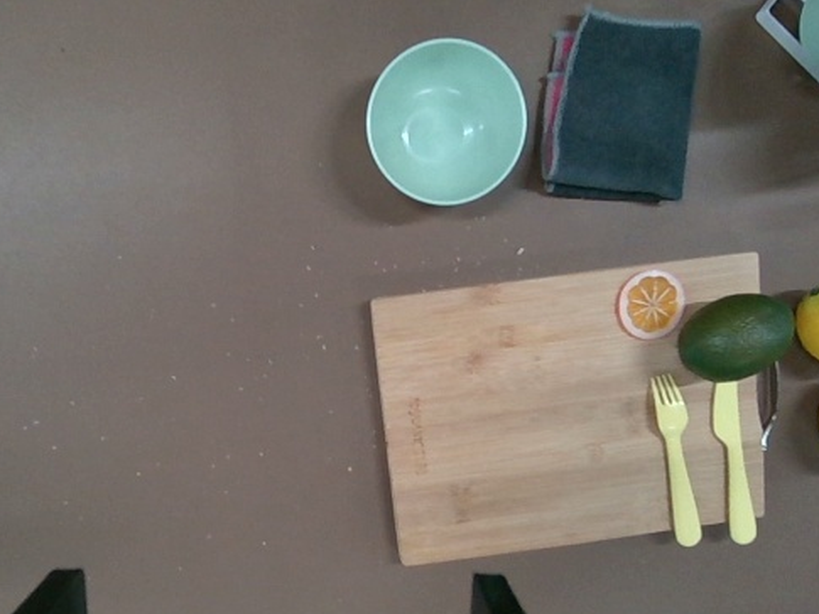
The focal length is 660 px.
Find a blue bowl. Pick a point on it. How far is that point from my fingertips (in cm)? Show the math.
Where the fingertips would meet: pixel (285, 589), depth ≈ 16.4 cm
Blue bowl: pixel (446, 117), depth ≈ 52.1 cm
Forward = object depth − fingertip depth = 52.1 − 16.4 = 35.7 cm
Right of the fingertips ≈ 10.5 cm
Down from the fingertips ≈ -24.8 cm
Total distance = √(forward² + right² + down²) = √(35.7² + 10.5² + (-24.8)²) = 44.7 cm
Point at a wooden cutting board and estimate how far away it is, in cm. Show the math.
Position in the image: (524, 442)
Edge pixels: (561, 277), (595, 541)
Size in the image = √((595 − 561)² + (541 − 277)²) = 266 px
Actual size ≈ 23.8 cm
Depth = focal length × actual size ÷ size in the image = 660 × 23.8 ÷ 266 = 59.1 cm
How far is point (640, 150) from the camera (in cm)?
52.4
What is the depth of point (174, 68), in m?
0.53
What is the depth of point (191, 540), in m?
0.58
